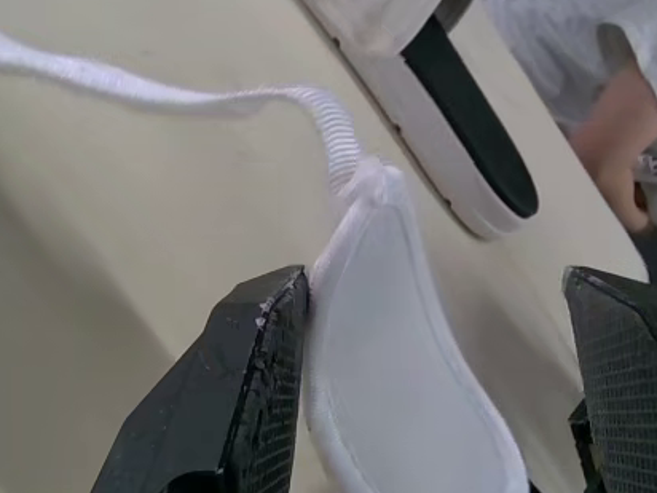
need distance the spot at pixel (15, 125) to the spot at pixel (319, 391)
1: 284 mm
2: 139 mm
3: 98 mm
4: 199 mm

3

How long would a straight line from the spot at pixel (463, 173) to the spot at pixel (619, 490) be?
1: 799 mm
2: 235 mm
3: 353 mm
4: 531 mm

2

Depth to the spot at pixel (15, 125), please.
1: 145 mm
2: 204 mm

1

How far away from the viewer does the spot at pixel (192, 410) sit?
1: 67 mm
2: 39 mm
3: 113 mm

1

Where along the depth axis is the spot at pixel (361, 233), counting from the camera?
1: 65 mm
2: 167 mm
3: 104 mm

3

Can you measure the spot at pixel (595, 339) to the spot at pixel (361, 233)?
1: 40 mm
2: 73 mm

1

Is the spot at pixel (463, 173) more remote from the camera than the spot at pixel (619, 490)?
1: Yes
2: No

1

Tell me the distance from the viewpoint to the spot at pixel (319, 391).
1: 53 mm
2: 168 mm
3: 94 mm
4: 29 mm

3

